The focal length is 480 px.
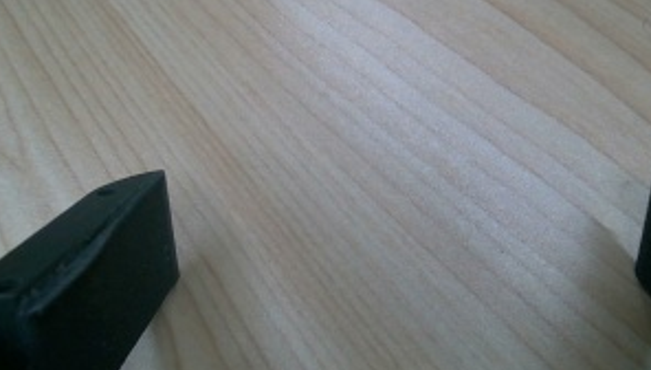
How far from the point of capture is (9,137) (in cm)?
11.5

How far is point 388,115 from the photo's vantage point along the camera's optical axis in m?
0.11

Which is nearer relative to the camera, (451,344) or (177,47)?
(451,344)

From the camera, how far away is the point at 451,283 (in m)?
0.09

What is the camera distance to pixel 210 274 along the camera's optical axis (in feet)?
0.33

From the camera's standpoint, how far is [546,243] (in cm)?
9.6

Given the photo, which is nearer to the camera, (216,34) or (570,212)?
(570,212)

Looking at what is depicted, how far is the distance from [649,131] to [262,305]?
9.5 centimetres

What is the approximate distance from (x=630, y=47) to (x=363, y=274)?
89mm

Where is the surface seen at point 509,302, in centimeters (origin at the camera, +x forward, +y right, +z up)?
(9.2, 3.6, -2.3)

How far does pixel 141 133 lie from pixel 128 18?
1.39 inches

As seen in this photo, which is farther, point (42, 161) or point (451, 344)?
point (42, 161)

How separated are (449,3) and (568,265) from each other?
7.1 cm

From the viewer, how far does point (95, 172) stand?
109 millimetres

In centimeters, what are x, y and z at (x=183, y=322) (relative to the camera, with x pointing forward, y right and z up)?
(9.6, -2.7, -2.6)

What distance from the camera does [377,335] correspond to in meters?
0.09

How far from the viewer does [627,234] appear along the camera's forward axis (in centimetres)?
9.6

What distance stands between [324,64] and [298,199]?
0.04 meters

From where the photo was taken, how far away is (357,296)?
9.5cm

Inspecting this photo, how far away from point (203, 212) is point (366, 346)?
43 mm

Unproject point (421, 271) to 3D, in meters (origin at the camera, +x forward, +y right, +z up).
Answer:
(0.096, 0.019, -0.017)
